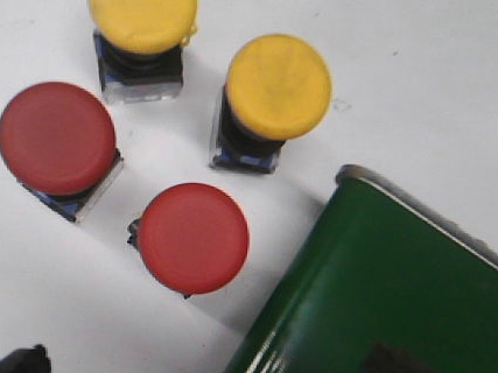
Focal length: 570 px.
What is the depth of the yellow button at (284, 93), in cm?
20.1
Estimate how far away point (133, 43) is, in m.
0.199
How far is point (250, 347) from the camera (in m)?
0.206
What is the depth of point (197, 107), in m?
0.277
